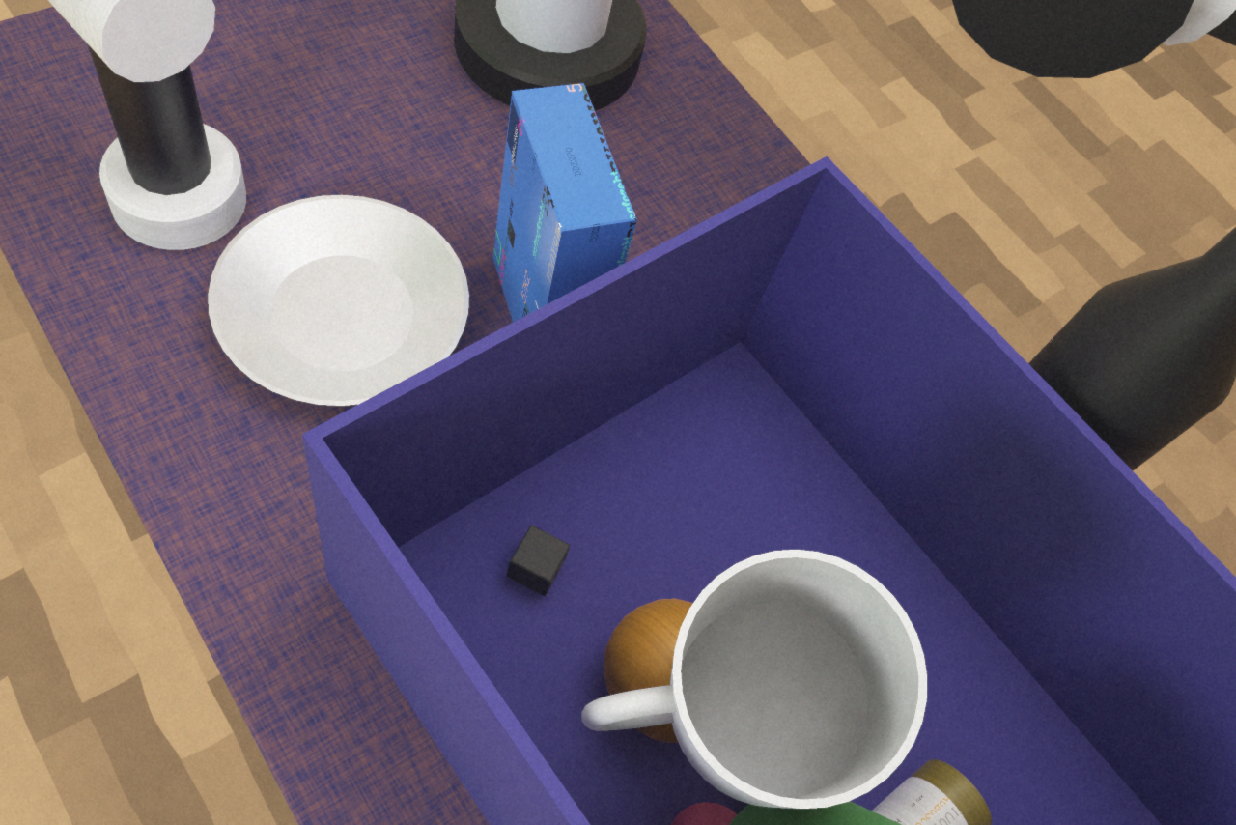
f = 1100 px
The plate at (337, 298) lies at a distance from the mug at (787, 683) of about 0.358 metres.
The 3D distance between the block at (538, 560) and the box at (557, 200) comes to 0.189 metres.
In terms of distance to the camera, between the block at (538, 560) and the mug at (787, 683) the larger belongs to the block.
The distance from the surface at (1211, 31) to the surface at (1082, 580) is 0.275 metres.
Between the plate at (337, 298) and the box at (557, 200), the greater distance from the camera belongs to the plate.
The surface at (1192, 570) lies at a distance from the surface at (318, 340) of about 0.478 metres.
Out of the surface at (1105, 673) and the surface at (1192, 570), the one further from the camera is the surface at (1105, 673).
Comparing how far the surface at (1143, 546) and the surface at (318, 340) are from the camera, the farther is the surface at (318, 340).
